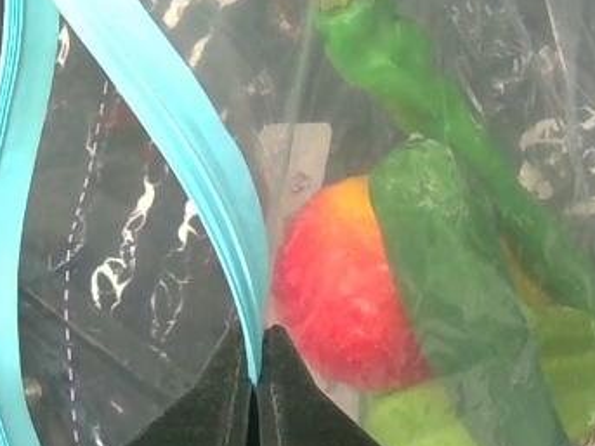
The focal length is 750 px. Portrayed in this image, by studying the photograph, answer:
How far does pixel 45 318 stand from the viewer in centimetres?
49.4

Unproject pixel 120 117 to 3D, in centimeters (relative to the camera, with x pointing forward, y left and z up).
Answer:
(45.3, 10.8, 6.4)

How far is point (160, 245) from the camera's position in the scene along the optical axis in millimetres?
444

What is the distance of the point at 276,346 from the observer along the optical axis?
0.417ft

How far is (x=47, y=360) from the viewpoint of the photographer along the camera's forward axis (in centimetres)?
49.5

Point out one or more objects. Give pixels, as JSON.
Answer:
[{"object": "zipper", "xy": [127, 61]}]

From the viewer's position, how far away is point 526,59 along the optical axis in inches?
13.11

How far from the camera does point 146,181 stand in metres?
0.447

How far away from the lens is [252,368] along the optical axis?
0.385ft

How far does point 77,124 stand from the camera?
1.538 ft
